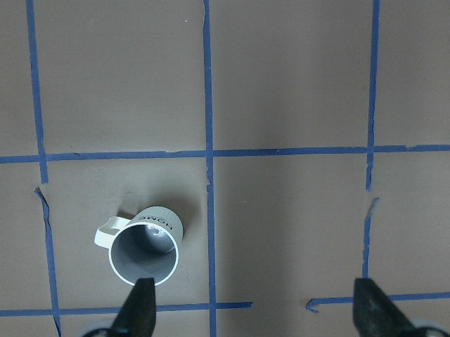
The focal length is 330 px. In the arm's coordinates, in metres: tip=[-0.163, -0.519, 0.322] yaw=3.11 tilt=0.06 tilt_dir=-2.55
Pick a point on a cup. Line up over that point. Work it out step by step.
Cup: pixel (141, 243)
Spot straight below the gripper: (226, 191)
Offset right in the picture: about -0.129 m
Offset up in the picture: about -0.075 m
Picture right, in the arm's axes = (cos(yaw), sin(yaw)) = (cos(3.11), sin(3.11)) = (-1.000, 0.032)
Picture up, in the arm's axes = (-sin(yaw), cos(yaw)) = (-0.032, -1.000)
Move = offset right * picture right + offset up * picture up = -0.129 * (-1.000, 0.032) + (-0.075) * (-0.032, -1.000) = (0.131, 0.071) m
New position = tip + move = (-0.163, -0.519) + (0.131, 0.071) = (-0.032, -0.448) m
Length of the move = sqrt(0.131^2 + 0.071^2) = 0.149 m
Lined up before moving (within 0.02 m)? 0.149 >= 0.02, so no
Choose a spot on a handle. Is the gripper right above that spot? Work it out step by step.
Handle: pixel (105, 233)
Spot straight below the gripper: (226, 191)
Offset right in the picture: about -0.159 m
Offset up in the picture: about -0.040 m
Picture right, in the arm's axes = (cos(yaw), sin(yaw)) = (cos(3.11), sin(3.11)) = (-1.000, 0.032)
Picture up, in the arm's axes = (-sin(yaw), cos(yaw)) = (-0.032, -1.000)
Move = offset right * picture right + offset up * picture up = -0.159 * (-1.000, 0.032) + (-0.040) * (-0.032, -1.000) = (0.160, 0.035) m
New position = tip + move = (-0.163, -0.519) + (0.160, 0.035) = (-0.003, -0.484) m
Length of the move = sqrt(0.160^2 + 0.035^2) = 0.164 m
Lined up (within 0.02 m)? 0.164 >= 0.02, so no
